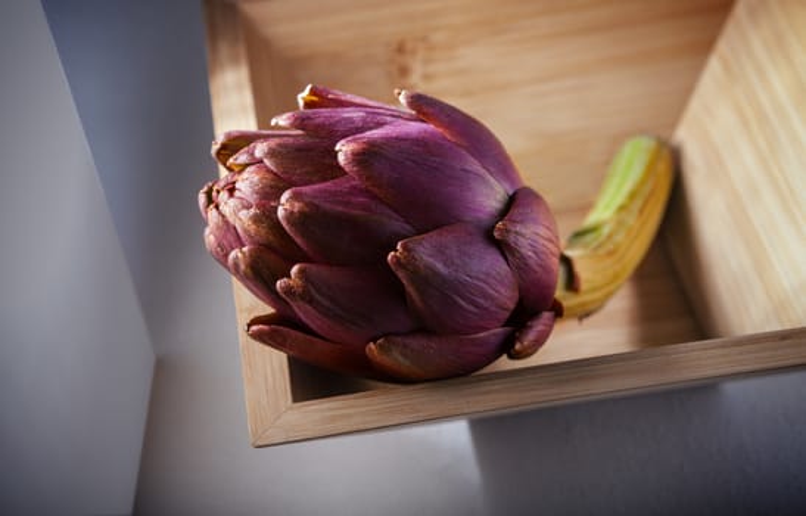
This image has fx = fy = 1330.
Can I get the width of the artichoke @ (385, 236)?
7.3 centimeters
